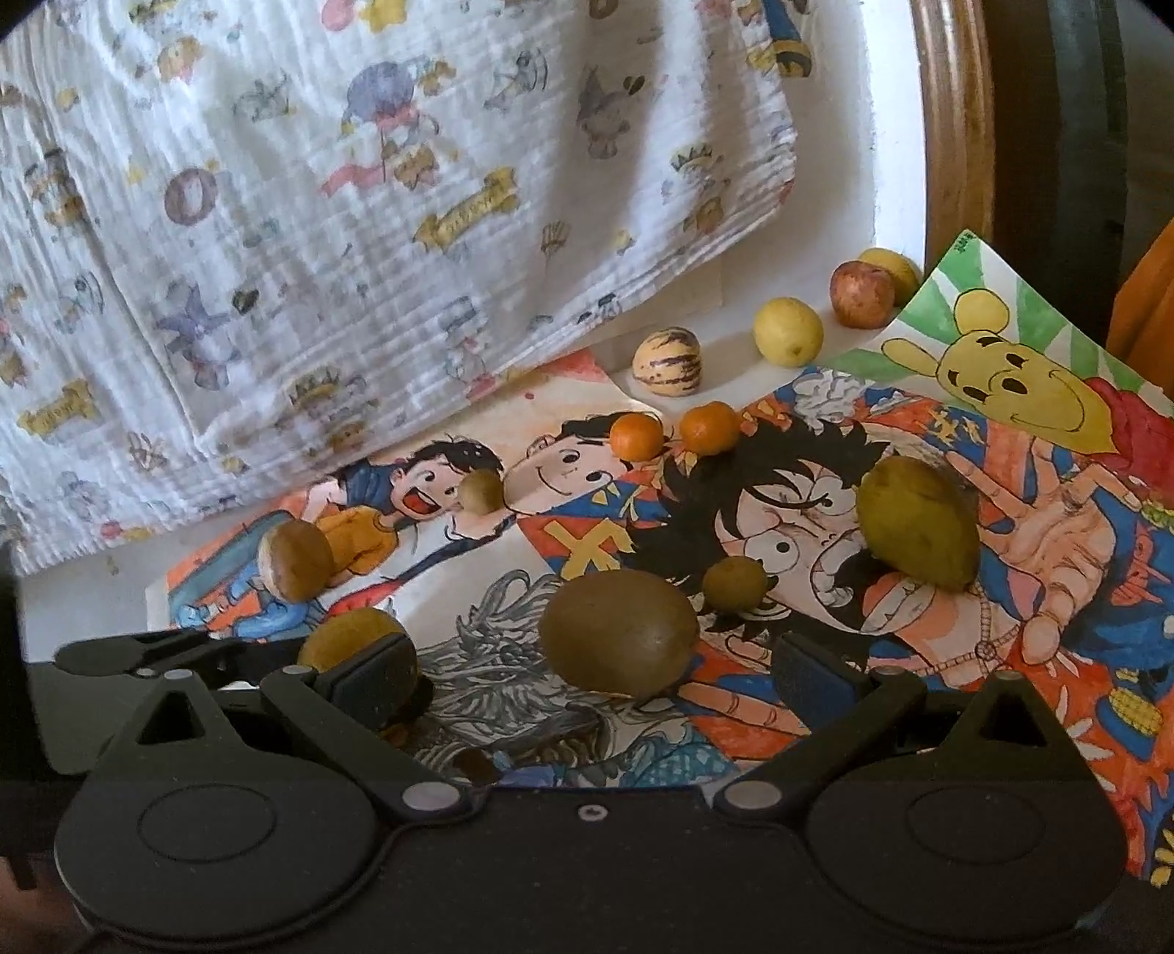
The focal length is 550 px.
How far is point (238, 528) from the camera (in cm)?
35.9
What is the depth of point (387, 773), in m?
0.058
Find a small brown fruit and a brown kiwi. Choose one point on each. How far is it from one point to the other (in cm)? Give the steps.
Small brown fruit: pixel (295, 561), depth ≈ 28.5 cm
Brown kiwi: pixel (617, 630), depth ≈ 20.3 cm
Gap in the image plane ≈ 18.3 cm
Depth gap = 28.5 − 20.3 = 8.2 cm
Straight-line distance = √(gap in the image plane² + depth gap²) = √(18.3² + 8.2²) = 20.1 cm
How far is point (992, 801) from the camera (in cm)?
4.5
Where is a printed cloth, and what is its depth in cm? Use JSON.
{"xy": [287, 233], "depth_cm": 25.4}
